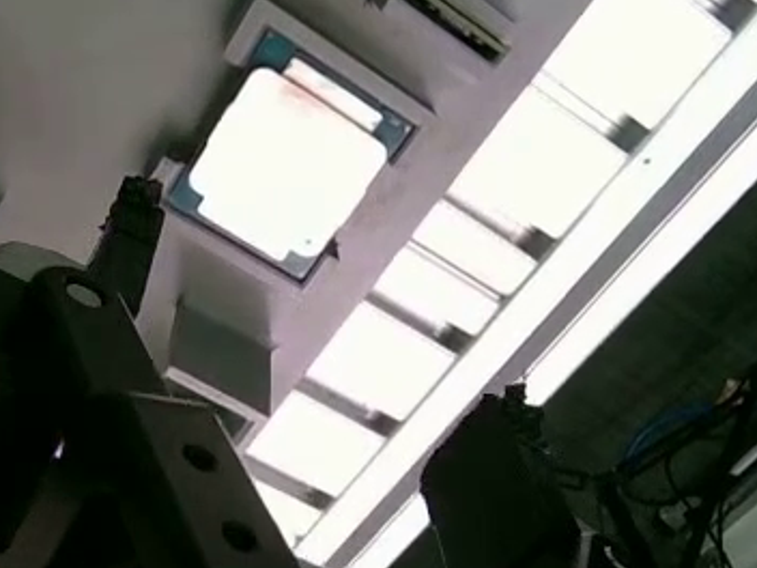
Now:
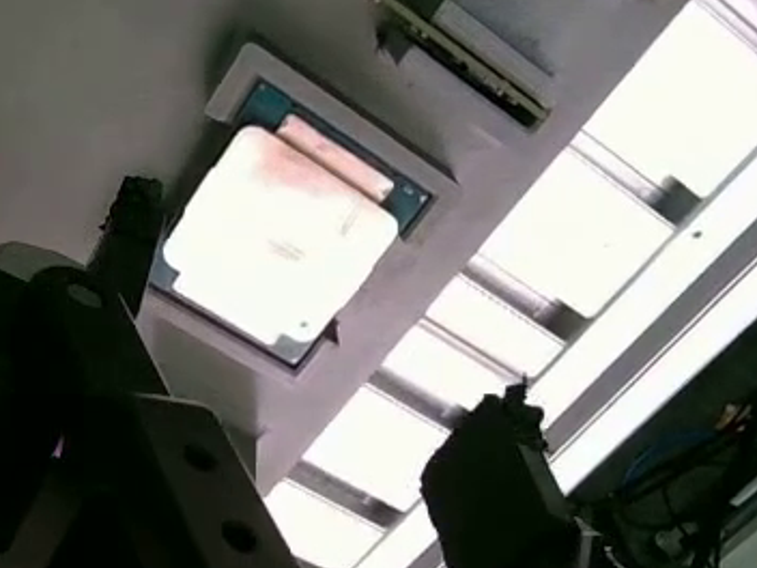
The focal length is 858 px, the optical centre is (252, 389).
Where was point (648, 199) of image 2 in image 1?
[605, 133]
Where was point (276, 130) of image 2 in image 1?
[282, 71]
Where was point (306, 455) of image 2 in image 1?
[311, 370]
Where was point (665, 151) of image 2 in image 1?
[616, 87]
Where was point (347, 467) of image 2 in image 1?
[349, 383]
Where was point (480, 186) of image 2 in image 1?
[456, 118]
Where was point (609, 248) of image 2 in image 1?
[571, 175]
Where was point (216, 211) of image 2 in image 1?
[233, 142]
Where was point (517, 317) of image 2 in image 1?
[494, 239]
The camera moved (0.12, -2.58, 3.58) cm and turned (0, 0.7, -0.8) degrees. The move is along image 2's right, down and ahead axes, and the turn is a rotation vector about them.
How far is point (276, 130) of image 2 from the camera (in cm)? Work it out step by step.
In image 1: (282, 71)
Lens distortion: small
With the camera's turn undone = (282, 71) rotated by (0, -0.7, 0.8) degrees = (276, 71)
Parallax in y = 71 - 130 = -59 px
Pixels from centre = 71 - 389 = -318 px
Depth = (focal length × move down - pixels from centre × move ahead) / parallax = (858 × (-2.58) - (-318) × 3.58) / (-59) = (-2213.64 - (-1138.44)) / (-59) = -1075.2 / (-59) = 18.2 cm
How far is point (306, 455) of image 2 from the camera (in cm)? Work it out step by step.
In image 1: (311, 370)
Lens distortion: small
With the camera's turn undone = (311, 370) rotated by (0, -0.7, 0.8) degrees = (301, 371)
Parallax in y = 371 - 455 = -84 px
Pixels from centre = 371 - 389 = -18 px
Depth = (focal length × move down - pixels from centre × move ahead) / parallax = (858 × (-2.58) - (-18) × 3.58) / (-84) = (-2213.64 - (-64.44)) / (-84) = -2149.2 / (-84) = 25.6 cm
